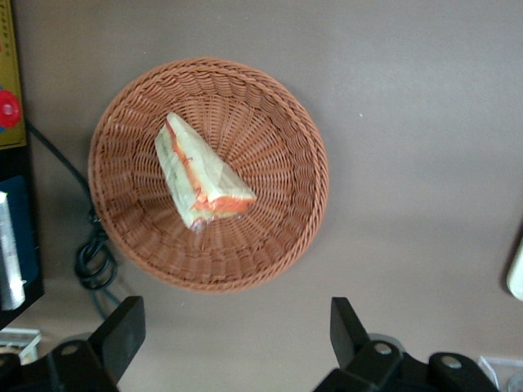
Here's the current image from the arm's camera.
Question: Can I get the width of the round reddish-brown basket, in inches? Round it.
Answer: 11 inches.

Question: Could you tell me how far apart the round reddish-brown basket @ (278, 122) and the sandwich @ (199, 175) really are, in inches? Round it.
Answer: 5 inches.

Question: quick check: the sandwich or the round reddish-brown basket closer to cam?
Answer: The sandwich.

